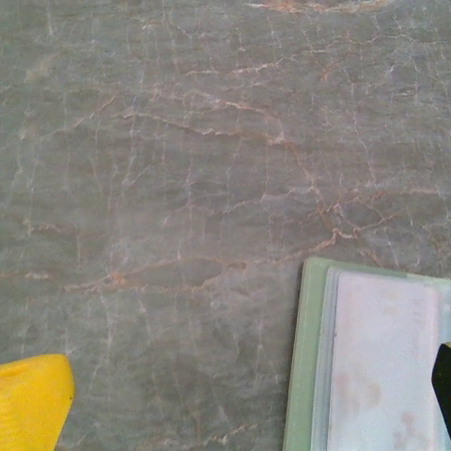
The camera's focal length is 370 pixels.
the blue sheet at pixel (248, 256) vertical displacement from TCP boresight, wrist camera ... no blue sheet in view
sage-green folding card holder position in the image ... (301, 375)
